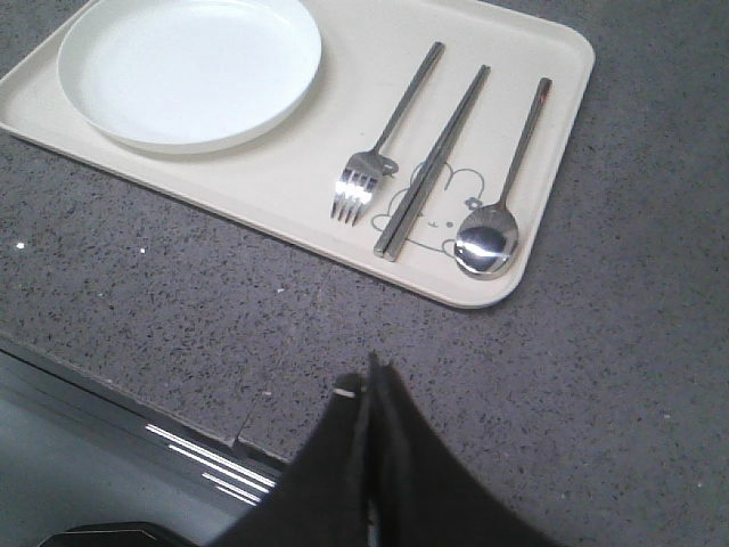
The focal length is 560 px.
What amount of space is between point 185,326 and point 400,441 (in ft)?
0.831

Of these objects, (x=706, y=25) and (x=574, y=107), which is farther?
(x=706, y=25)

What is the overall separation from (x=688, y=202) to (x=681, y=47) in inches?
6.23

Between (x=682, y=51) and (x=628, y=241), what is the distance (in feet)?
0.648

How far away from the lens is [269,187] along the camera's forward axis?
36.6 cm

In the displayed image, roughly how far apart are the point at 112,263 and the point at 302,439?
0.156m

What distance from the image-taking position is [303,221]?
0.352 metres

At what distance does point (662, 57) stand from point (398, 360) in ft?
1.077

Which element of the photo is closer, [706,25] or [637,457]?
[637,457]

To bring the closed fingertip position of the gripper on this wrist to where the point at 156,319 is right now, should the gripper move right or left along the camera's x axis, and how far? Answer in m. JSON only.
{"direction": "left", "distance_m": 0.118}

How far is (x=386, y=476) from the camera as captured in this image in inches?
3.10

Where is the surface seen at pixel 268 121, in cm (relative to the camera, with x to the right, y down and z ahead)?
(-6.2, -9.3, 37.5)

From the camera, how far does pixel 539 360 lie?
30.8 cm

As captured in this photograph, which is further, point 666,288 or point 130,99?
point 130,99

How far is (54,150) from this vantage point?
1.233ft

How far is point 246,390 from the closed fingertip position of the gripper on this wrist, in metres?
0.195

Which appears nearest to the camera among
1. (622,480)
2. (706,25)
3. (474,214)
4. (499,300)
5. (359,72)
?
(622,480)

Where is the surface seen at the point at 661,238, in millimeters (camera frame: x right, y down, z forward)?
(186, -13, 350)

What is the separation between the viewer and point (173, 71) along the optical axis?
1.365 ft

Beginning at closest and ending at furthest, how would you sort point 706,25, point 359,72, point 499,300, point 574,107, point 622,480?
1. point 622,480
2. point 499,300
3. point 574,107
4. point 359,72
5. point 706,25

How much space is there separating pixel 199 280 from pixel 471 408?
170 mm

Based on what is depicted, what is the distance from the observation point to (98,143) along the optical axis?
382mm

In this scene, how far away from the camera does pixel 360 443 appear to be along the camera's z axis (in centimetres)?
8.5

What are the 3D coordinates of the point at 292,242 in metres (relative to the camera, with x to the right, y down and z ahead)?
(-0.042, -0.011, 0.342)

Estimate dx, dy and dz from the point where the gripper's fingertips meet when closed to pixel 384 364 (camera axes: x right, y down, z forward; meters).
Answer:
(0.010, 0.025, 0.189)

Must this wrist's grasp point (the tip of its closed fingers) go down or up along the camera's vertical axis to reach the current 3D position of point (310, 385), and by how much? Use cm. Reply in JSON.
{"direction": "down", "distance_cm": 3.5}

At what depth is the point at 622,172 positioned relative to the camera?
0.378 metres
